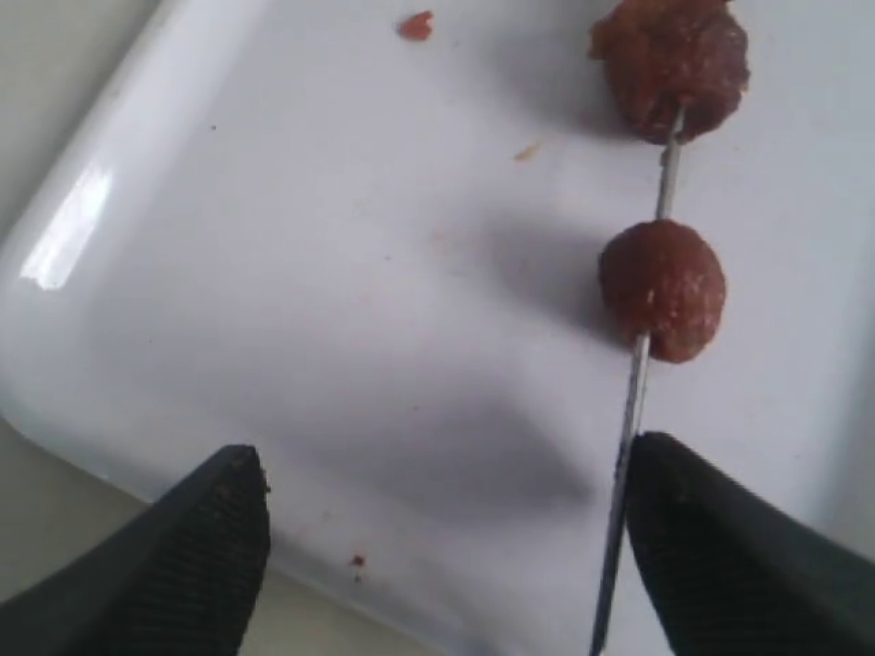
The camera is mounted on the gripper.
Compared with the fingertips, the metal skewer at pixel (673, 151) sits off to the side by 1.9 in to the right.
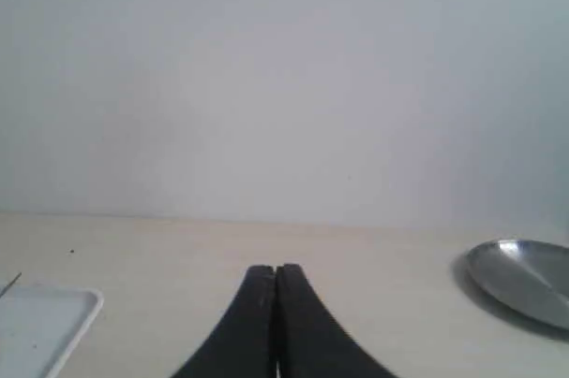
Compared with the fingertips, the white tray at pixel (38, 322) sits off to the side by 9.0 in to the left.
